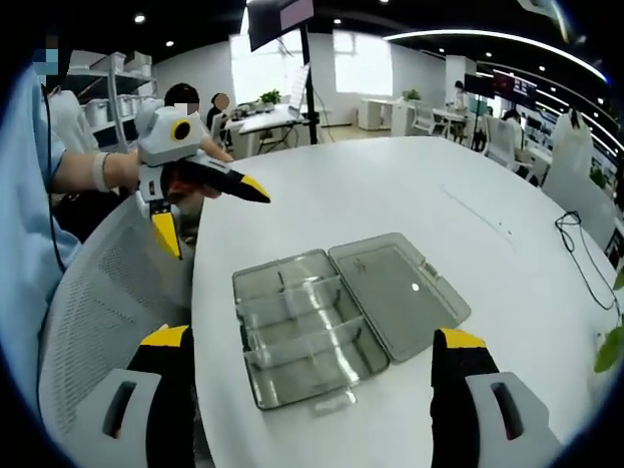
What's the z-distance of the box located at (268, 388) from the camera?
About 0.169 m.
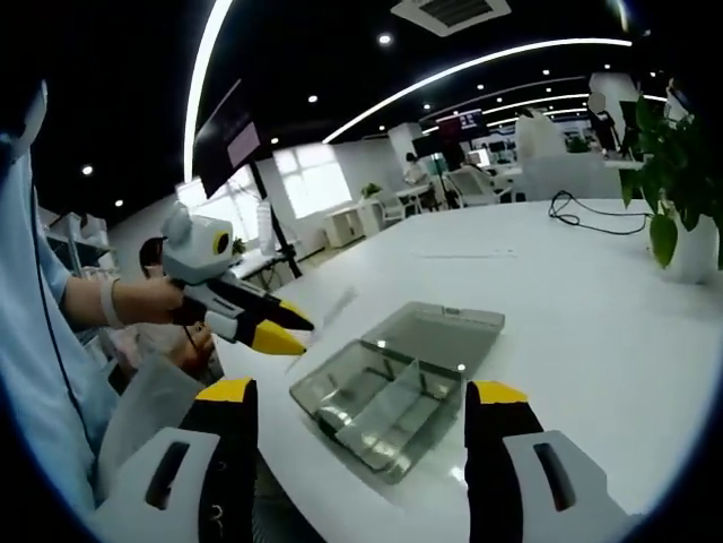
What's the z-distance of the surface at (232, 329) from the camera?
About 0.192 m.
